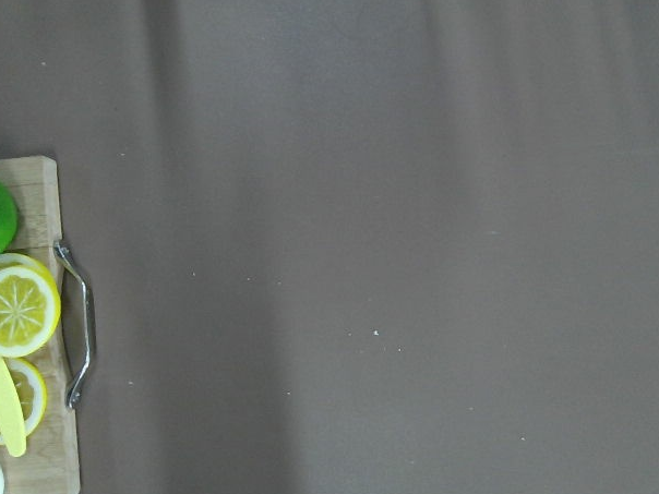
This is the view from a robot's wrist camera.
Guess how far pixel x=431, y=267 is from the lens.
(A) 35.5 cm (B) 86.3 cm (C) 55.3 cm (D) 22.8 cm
A
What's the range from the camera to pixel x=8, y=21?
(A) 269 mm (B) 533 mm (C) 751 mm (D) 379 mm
D
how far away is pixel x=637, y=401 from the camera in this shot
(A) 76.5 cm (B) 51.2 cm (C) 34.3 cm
C
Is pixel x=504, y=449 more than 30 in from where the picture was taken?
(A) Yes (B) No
B
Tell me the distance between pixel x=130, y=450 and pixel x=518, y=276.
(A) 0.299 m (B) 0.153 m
A
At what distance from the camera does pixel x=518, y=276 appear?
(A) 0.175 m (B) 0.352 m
B
